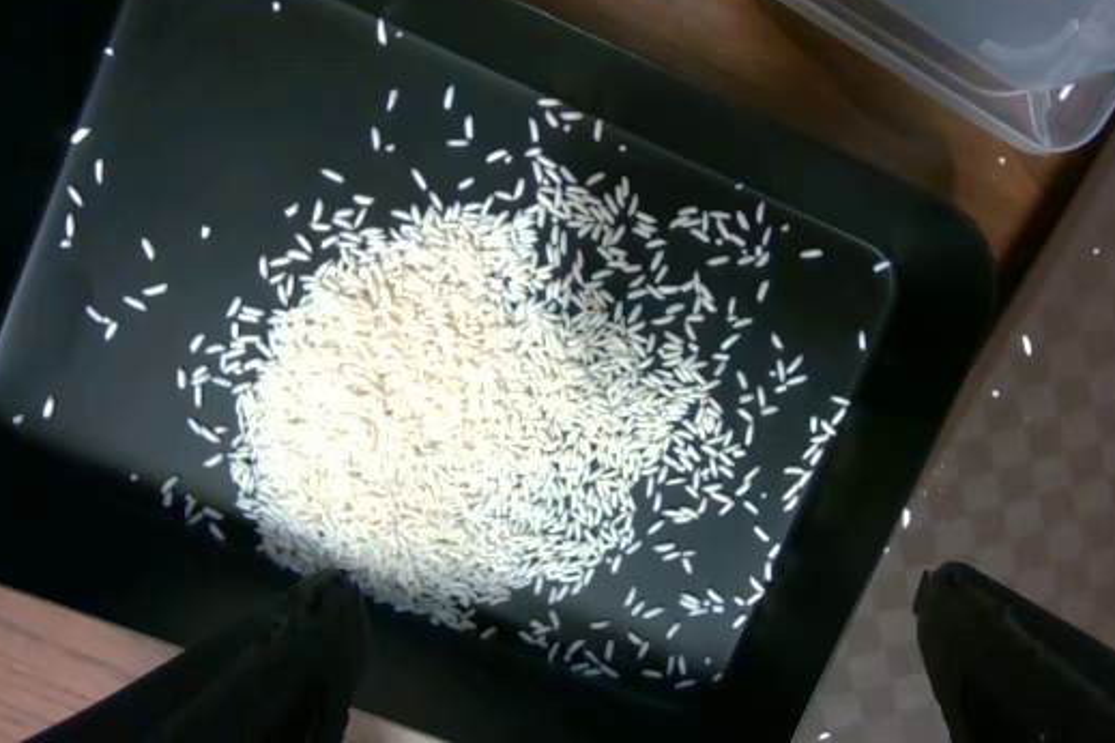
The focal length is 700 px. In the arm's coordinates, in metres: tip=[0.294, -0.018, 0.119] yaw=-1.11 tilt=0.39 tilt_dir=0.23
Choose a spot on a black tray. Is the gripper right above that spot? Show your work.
Black tray: at (69, 542)
Going straight down, the gripper lands at: (596, 434)
Offset right in the image ~ -0.152 m
Offset up in the image ~ -0.028 m
Image right, in the arm's axes = (cos(yaw), sin(yaw)) = (cos(-1.11), sin(-1.11)) = (0.445, -0.896)
Image up, in the arm's axes = (-sin(yaw), cos(yaw)) = (0.896, 0.445)
Move = offset right * image right + offset up * image up = -0.152 * (0.445, -0.896) + (-0.028) * (0.896, 0.445) = (-0.093, 0.124) m
New position = tip + move = (0.294, -0.018) + (-0.093, 0.124) = (0.201, 0.106) m
Length of the move = sqrt((-0.093)**2 + 0.124**2) = 0.155 m
Lined up (within 0.02 m)? 0.155 >= 0.02, so no
